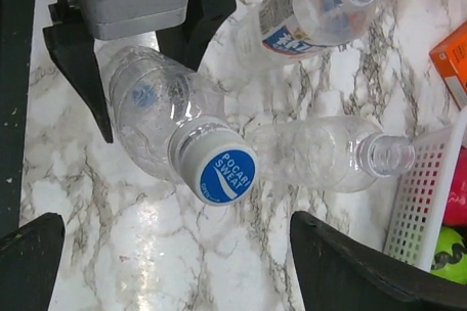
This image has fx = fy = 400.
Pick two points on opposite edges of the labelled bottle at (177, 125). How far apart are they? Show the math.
True span ~ 5.7 cm
Edge pixels: (151, 174), (204, 76)
Apparent span = sqrt((204 - 151)**2 + (174 - 76)**2) = 111 px
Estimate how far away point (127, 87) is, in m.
0.21
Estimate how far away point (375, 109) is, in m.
0.50
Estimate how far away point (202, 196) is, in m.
0.16
